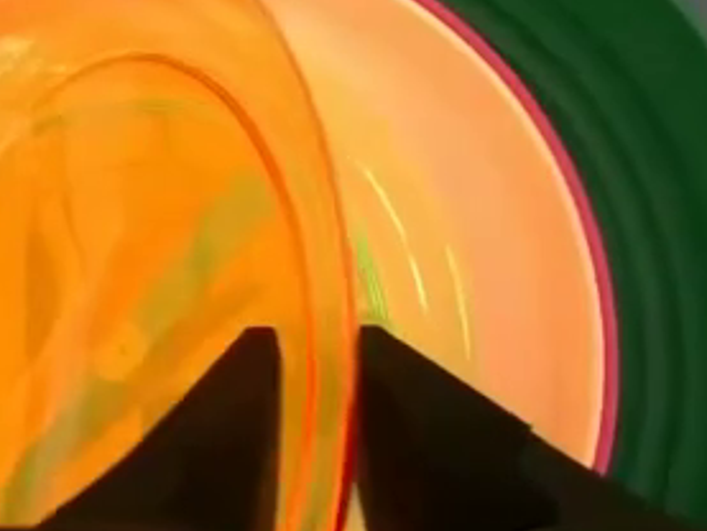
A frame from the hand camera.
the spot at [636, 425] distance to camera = 19.8 cm
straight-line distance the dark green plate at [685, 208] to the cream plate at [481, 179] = 4.7 cm
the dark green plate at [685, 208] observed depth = 20.0 cm
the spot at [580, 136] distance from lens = 20.6 cm
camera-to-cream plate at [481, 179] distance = 19.4 cm
